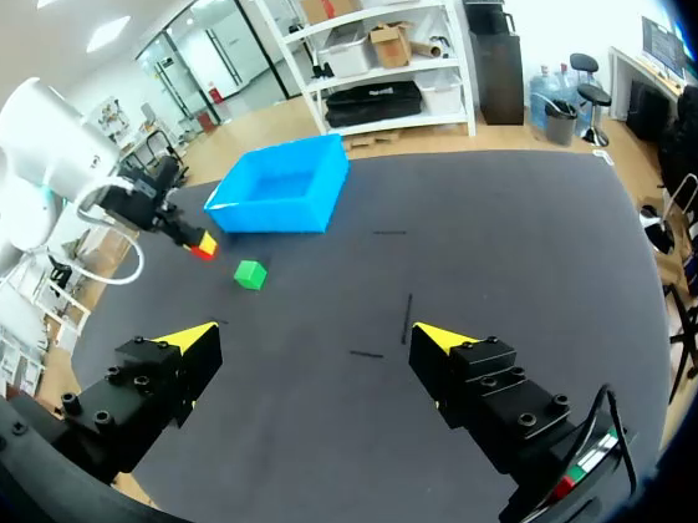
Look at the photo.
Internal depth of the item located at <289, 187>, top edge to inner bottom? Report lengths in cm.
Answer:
About 7.2 cm
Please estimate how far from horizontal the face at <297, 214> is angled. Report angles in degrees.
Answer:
About 88 deg
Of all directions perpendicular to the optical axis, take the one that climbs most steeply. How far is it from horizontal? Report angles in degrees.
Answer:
About 39 deg
